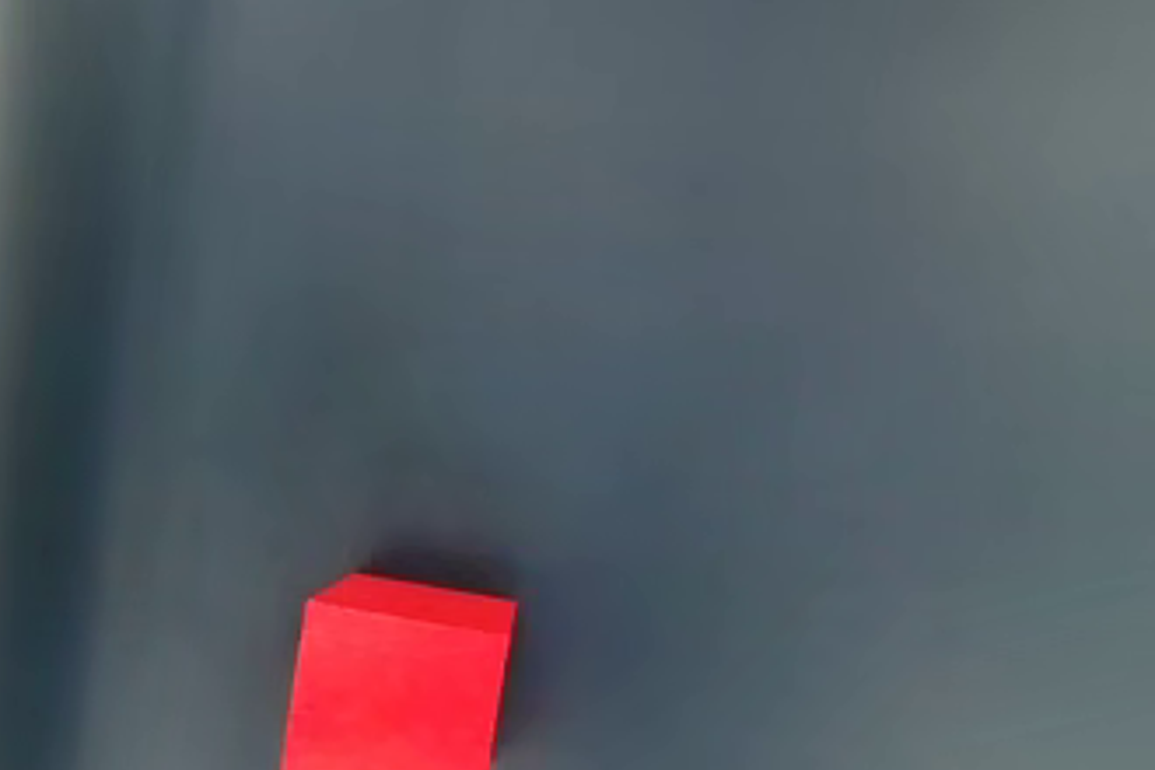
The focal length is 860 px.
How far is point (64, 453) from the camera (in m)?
0.185
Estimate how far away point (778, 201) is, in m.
0.171
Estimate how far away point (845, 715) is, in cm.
18.1
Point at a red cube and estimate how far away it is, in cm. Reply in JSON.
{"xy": [397, 705], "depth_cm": 14.5}
